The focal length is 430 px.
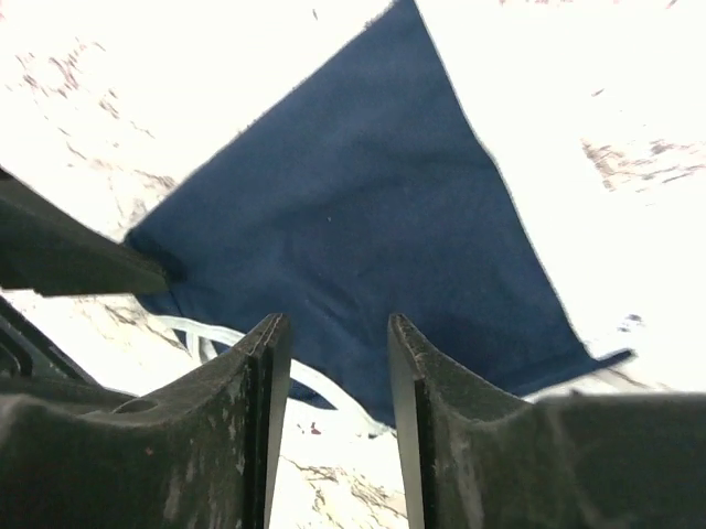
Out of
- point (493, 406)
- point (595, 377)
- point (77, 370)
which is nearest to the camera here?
point (493, 406)

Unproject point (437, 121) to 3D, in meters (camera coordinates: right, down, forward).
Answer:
(0.029, -0.051, 0.152)

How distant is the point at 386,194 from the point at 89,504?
14.1 centimetres

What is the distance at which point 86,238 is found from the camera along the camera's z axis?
0.188 m

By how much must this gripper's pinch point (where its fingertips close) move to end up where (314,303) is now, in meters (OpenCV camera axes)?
(-0.013, -0.003, 0.045)

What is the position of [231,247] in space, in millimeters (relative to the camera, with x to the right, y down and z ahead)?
(-60, -10, 208)

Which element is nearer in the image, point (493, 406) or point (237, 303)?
point (493, 406)

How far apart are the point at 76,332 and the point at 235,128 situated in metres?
0.214

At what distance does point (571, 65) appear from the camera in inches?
5.40

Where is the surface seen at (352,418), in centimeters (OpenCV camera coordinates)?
(-0.2, 7.0, 20.1)

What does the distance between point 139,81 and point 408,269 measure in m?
0.177

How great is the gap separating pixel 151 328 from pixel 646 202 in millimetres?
264

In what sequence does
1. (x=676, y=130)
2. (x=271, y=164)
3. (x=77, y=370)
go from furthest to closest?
(x=77, y=370) → (x=271, y=164) → (x=676, y=130)

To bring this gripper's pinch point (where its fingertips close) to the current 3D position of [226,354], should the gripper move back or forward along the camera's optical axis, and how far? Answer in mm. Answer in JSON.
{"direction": "back", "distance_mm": 46}

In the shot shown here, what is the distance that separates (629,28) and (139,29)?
219mm

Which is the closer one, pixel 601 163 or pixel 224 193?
pixel 601 163

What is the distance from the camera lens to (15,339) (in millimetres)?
359

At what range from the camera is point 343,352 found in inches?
7.60

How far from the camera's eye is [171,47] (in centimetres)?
21.2

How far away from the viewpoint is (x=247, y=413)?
0.297 feet

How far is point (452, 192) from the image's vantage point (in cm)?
15.8

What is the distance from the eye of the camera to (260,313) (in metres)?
0.212

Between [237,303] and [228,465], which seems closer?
[228,465]

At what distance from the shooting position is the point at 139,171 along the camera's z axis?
0.242 m

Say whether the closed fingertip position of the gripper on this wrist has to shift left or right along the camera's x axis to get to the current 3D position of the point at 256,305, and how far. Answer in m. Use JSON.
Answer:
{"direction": "left", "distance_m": 0.043}

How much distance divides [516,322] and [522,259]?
0.023 meters

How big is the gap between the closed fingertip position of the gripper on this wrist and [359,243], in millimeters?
43
